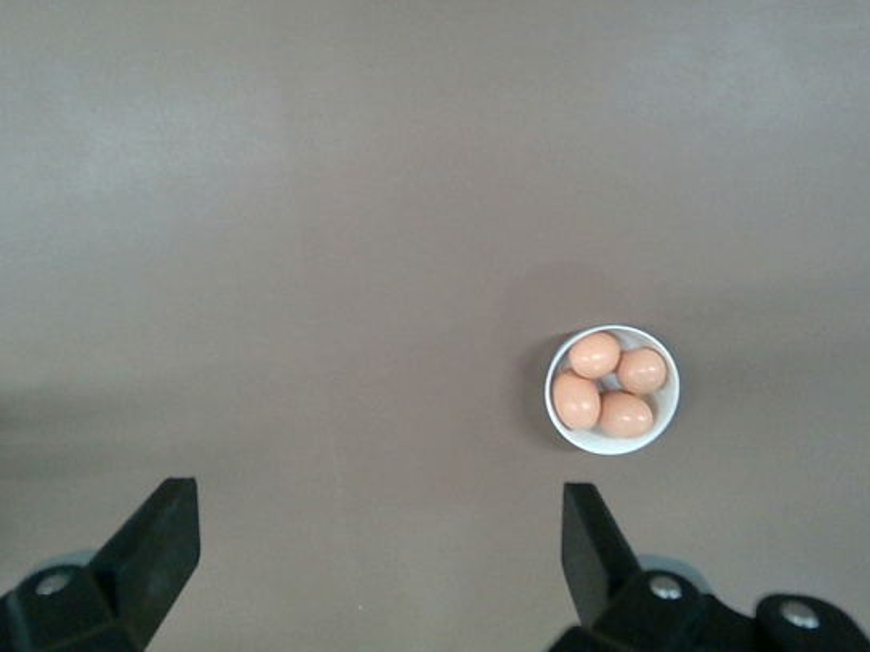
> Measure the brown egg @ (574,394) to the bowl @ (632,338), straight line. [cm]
It comes to 7.6 cm.
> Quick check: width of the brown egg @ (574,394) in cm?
I'd say 4.0 cm.
